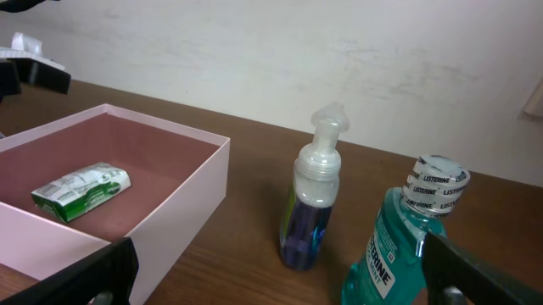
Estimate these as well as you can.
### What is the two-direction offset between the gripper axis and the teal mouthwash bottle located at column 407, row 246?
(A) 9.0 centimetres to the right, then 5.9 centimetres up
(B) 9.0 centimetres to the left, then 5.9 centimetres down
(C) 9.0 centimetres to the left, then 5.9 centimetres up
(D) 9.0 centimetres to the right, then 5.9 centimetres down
(D)

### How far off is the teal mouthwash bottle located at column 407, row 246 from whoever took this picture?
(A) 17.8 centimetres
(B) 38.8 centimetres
(A)

